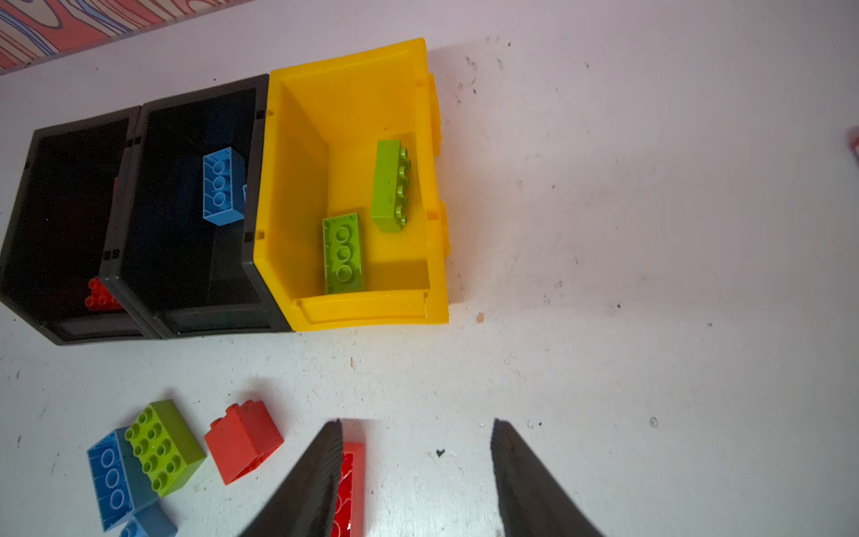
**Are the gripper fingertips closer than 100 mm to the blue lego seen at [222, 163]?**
no

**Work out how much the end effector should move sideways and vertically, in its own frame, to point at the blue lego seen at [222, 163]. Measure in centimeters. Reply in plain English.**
To center the blue lego seen at [222, 163] on the tool axis, the gripper moves 17.9 cm to the left and 4.1 cm up.

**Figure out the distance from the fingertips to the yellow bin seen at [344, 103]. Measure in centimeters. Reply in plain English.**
The gap between the jaw tips and the yellow bin seen at [344, 103] is about 23.7 cm.

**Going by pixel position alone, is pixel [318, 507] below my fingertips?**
Yes.

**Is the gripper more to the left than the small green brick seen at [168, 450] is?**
no

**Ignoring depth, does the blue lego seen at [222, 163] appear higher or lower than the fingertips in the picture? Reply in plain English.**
In the picture, the blue lego seen at [222, 163] appears higher than the fingertips.

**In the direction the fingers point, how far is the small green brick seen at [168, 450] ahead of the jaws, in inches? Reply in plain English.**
Measured along the approach axis, the fingertips are short of the small green brick seen at [168, 450] by 3.8 in.

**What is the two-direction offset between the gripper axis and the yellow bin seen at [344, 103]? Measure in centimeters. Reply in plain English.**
The alignment correction needed for the yellow bin seen at [344, 103] in the gripper's own frame is 5.2 cm to the left and 8.8 cm up.

